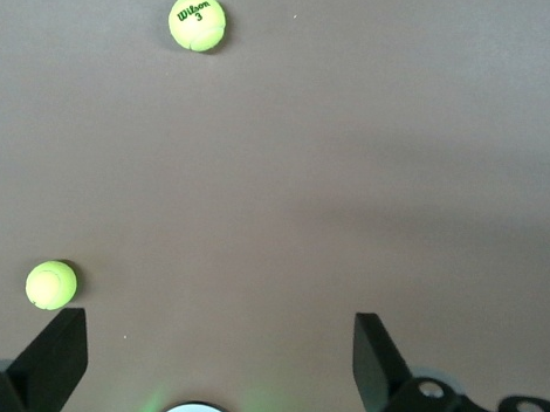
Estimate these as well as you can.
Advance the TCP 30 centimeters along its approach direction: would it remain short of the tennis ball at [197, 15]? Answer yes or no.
Yes.
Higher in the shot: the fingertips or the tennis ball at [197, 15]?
The tennis ball at [197, 15].
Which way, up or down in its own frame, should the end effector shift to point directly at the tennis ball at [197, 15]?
Up.
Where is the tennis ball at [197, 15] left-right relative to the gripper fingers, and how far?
Left by 5.2 centimeters.
